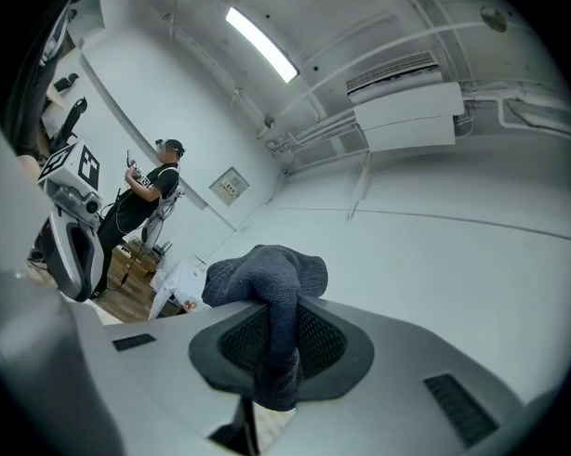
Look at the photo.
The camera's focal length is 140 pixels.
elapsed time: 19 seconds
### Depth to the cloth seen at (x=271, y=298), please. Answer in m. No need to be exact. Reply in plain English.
The distance from the camera to the cloth seen at (x=271, y=298) is 0.1m.

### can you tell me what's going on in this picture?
a dark blue cloth is held in a gripper in a white room, with a person in dark clothes and a cap standing off to the left.

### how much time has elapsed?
19 seconds

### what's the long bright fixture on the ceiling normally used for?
lighting up the room

